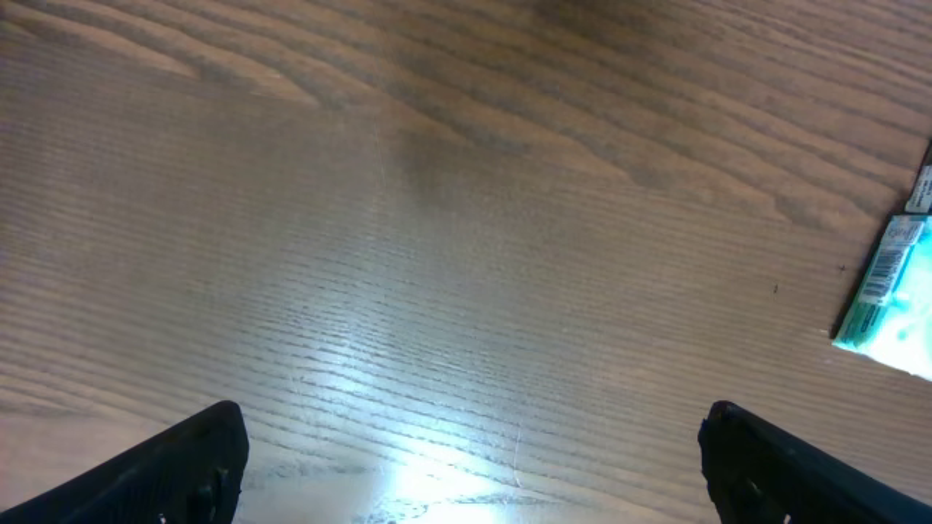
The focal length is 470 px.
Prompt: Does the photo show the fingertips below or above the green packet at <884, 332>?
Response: below

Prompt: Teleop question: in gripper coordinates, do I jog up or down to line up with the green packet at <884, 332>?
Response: down

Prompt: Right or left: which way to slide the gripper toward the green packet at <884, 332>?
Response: right

